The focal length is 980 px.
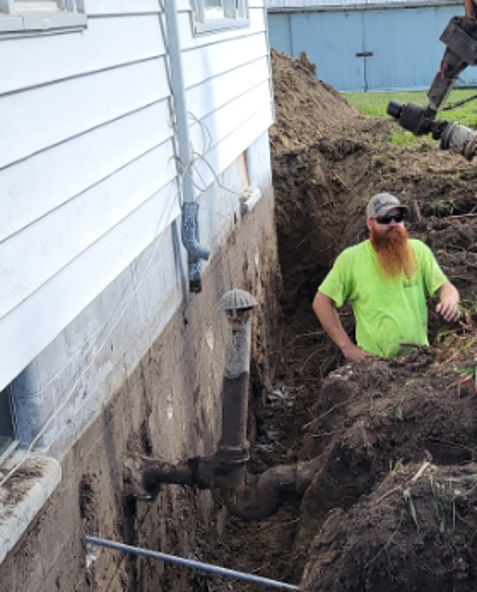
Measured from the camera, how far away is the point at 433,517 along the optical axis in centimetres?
426

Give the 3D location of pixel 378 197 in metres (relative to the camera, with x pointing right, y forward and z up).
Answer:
(0.91, 6.45, 0.63)

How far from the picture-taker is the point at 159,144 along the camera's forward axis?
6458 mm

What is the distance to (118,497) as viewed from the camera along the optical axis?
5046 millimetres

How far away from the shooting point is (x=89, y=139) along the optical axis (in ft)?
16.2

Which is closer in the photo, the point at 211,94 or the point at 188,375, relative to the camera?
the point at 188,375

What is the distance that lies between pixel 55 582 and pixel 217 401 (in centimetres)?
373

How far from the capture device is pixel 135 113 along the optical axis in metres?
5.88

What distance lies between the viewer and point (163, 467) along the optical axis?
5259 mm

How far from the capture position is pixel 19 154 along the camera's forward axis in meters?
4.04

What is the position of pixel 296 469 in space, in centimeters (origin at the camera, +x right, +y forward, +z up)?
(33, 553, -99)

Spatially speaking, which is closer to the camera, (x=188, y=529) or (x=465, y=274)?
(x=188, y=529)

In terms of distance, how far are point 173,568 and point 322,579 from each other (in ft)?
5.32

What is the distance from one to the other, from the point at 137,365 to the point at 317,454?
1.32 m

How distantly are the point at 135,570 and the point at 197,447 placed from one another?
1.86 metres

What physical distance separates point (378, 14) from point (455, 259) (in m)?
21.2

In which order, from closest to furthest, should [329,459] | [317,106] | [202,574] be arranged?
[329,459], [202,574], [317,106]

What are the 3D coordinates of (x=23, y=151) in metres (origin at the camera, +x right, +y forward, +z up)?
(-0.82, 4.08, 0.54)

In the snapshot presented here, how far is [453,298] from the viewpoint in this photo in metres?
6.67

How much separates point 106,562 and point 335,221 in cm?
865

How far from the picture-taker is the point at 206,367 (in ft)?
24.4

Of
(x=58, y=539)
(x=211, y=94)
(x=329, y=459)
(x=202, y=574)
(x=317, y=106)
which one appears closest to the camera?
(x=58, y=539)

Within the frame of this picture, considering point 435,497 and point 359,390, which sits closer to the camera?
point 435,497
